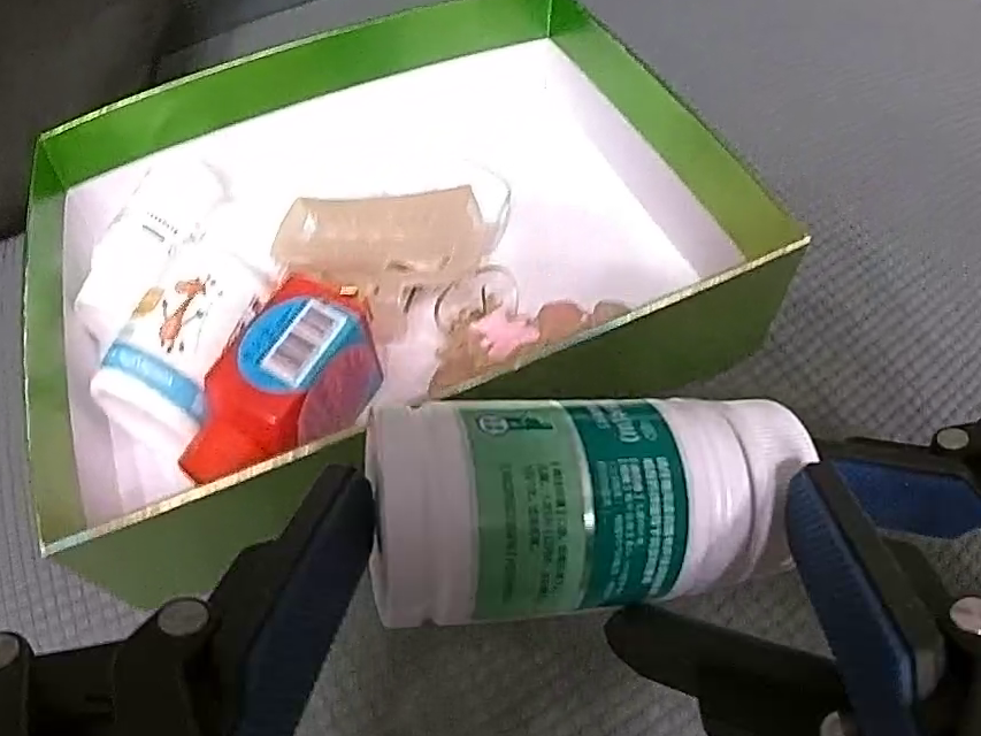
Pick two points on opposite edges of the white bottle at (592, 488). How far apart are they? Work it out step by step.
Real span ≈ 3.5 cm
Edge pixels: (586, 400), (601, 610)
Span in pixels = √((601 − 586)² + (610 − 400)²) = 211 px
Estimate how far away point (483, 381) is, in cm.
19.0
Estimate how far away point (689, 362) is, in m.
0.26
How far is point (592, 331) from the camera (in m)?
0.20
